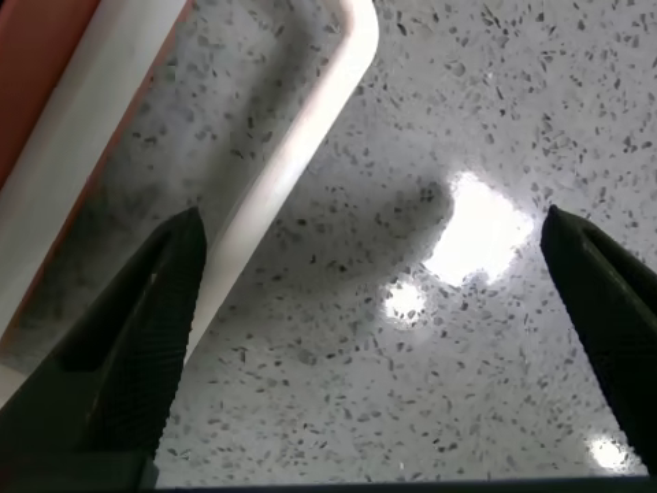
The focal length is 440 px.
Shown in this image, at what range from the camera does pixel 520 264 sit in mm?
173

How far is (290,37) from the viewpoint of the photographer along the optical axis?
0.151 m

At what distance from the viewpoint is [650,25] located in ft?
0.521

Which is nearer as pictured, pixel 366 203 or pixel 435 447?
pixel 366 203

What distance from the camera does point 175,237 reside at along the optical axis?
0.105 meters

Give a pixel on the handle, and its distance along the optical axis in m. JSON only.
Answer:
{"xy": [282, 151], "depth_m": 0.112}

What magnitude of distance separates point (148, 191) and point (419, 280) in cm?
10.5

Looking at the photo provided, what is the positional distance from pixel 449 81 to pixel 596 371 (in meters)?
0.108

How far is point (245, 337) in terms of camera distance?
171mm

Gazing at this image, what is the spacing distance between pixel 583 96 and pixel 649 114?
2.9 cm

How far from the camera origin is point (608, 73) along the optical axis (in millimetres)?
161

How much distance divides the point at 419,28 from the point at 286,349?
12.8cm

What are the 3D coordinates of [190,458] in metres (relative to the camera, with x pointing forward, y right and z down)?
(0.179, -0.055, 0.085)

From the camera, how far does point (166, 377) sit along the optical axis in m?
0.092

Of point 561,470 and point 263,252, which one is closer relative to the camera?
point 263,252

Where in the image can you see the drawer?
(7, 123)

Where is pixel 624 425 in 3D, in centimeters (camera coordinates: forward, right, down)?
(8.7, 6.0, 3.6)

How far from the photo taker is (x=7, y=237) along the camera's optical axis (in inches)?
4.63

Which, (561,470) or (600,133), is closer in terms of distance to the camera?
(600,133)
